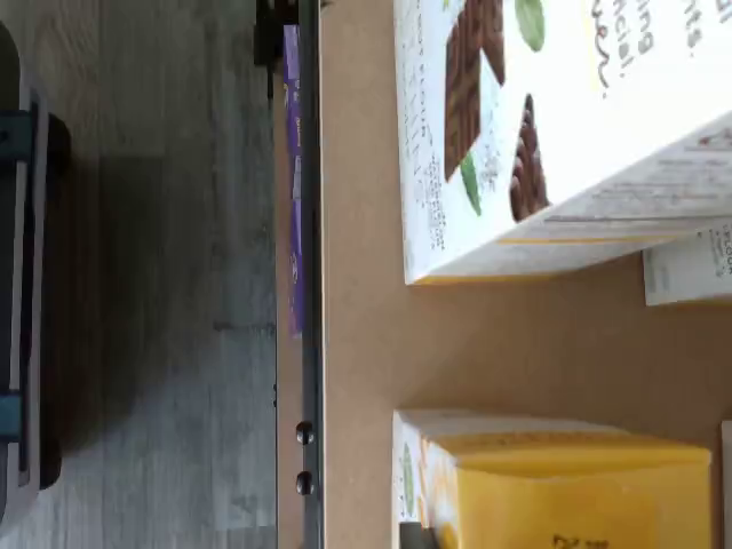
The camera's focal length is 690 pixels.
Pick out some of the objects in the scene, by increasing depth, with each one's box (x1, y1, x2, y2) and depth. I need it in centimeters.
- yellow and white box: [395, 0, 732, 284]; 12.6 cm
- yellow and white box: [644, 220, 732, 305]; 23.2 cm
- purple box: [284, 25, 304, 335]; 72.3 cm

